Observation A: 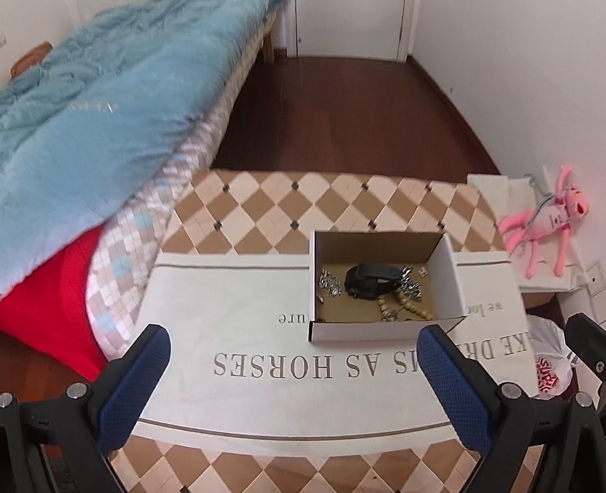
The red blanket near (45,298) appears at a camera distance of 331 millimetres.
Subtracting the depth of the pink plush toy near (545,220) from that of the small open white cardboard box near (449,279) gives -349 millimetres.
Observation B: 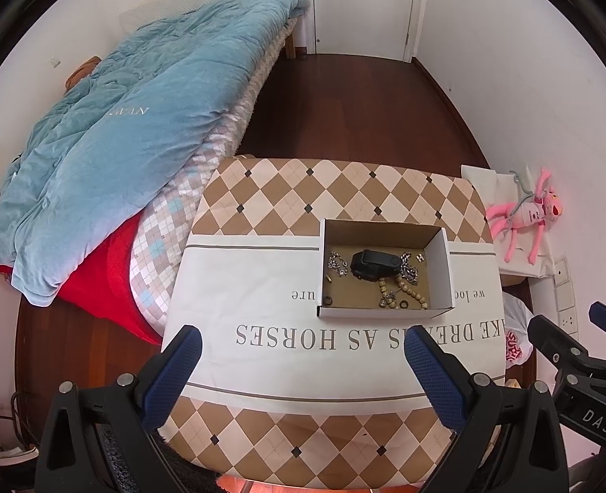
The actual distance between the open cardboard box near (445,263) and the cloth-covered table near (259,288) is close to 271 millimetres.
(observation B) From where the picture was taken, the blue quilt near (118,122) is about 321 millimetres away.
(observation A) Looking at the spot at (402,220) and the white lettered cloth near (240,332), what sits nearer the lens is the white lettered cloth near (240,332).
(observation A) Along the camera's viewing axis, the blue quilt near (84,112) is 370 millimetres out.
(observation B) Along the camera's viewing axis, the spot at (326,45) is 1595 millimetres out.
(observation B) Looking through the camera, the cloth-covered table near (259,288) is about 364 millimetres away.
